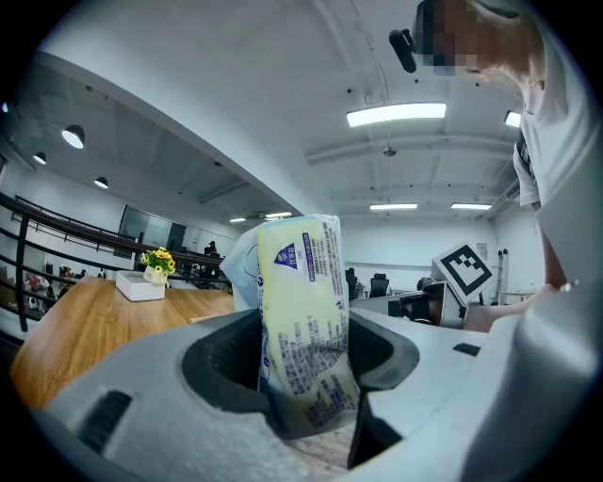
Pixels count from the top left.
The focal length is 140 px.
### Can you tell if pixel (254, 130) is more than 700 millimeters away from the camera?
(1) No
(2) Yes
(2) Yes

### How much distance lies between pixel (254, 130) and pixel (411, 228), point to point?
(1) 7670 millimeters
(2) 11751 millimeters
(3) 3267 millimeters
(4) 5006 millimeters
(4) 5006 millimeters

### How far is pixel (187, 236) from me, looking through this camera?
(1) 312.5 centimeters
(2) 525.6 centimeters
(2) 525.6 centimeters

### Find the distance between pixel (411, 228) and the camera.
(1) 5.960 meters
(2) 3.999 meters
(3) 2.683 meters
(2) 3.999 meters

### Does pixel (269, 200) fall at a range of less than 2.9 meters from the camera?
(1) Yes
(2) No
(2) No

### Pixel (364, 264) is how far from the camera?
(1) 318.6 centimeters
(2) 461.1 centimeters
(2) 461.1 centimeters

